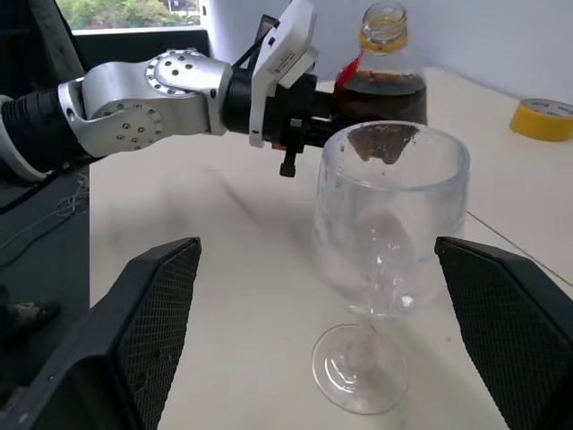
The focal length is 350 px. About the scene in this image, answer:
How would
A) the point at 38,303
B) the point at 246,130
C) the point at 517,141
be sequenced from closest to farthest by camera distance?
the point at 246,130 → the point at 517,141 → the point at 38,303

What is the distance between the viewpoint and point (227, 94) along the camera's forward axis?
0.277m

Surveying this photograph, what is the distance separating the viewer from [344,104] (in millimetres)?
256

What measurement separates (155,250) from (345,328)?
0.221 m

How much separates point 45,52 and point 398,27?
1308 millimetres

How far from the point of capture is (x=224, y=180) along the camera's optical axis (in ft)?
1.439

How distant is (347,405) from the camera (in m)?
0.232

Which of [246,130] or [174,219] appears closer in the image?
[246,130]

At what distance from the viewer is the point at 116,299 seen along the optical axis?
0.216 ft

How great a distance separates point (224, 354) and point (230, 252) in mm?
107

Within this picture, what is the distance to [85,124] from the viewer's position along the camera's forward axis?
0.264m

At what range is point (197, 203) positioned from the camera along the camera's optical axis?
402 millimetres

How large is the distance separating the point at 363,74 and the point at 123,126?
0.184m

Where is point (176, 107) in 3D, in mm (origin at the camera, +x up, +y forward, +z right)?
(83, 272, -81)

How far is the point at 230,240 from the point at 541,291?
1.002 ft

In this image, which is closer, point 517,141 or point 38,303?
point 517,141

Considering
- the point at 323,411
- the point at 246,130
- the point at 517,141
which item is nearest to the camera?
the point at 323,411

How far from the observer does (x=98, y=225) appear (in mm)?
373

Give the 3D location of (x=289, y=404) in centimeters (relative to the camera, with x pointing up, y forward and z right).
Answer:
(-12.6, 23.2, 0.5)

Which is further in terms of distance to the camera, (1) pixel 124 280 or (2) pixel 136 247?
(2) pixel 136 247

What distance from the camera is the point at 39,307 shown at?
0.963 m

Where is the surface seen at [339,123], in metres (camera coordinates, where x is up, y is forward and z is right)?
(0.069, 0.268, 0.044)

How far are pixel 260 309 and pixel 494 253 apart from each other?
0.230 m
